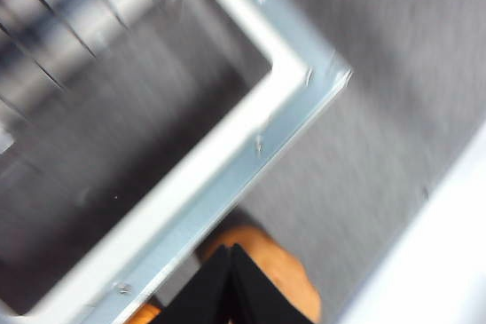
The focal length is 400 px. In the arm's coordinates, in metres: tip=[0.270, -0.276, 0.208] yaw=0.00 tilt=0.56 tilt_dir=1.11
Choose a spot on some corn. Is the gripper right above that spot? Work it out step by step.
Corn: pixel (281, 265)
Where the gripper would land: (174, 234)
Error right in the picture ~ 0.076 m
Error up in the picture ~ -0.023 m
Picture right, in the arm's axes = (cos(yaw), sin(yaw)) = (cos(0.00), sin(0.00)) = (1.000, 0.000)
Picture up, in the arm's axes = (-sin(yaw), cos(yaw)) = (0.000, 1.000)
Move = error right * picture right + error up * picture up = 0.076 * (1.000, 0.000) + (-0.023) * (0.000, 1.000) = (0.076, -0.023) m
Goal = tip + move = (0.270, -0.276) + (0.076, -0.023) = (0.346, -0.299) m
Distance to move = sqrt(0.076**2 + (-0.023)**2) = 0.079 m
Lined up (within 0.02 m)? 0.079 >= 0.02, so no
